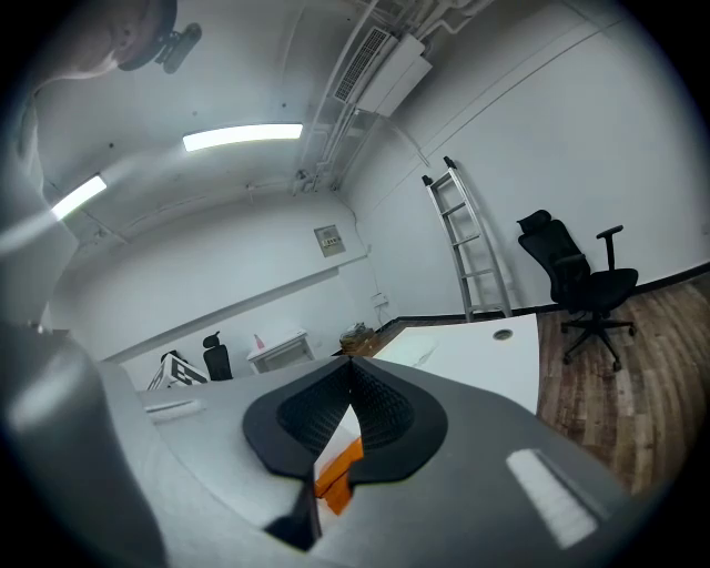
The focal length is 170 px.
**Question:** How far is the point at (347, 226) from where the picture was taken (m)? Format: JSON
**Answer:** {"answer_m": 2.83}

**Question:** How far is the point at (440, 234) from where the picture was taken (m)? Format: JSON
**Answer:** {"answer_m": 1.74}

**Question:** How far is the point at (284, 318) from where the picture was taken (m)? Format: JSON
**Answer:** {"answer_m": 2.15}

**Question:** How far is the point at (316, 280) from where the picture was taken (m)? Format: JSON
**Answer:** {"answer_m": 2.45}

